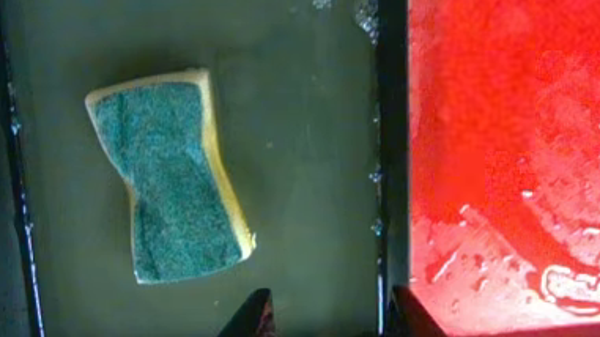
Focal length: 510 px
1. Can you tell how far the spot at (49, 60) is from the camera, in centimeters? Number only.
24.5
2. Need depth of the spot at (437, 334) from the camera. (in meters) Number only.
0.073
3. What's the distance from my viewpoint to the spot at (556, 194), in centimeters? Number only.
26.8
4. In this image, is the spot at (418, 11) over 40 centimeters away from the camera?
nope
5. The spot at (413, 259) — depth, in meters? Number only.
0.272
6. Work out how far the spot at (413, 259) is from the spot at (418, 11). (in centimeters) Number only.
12.8
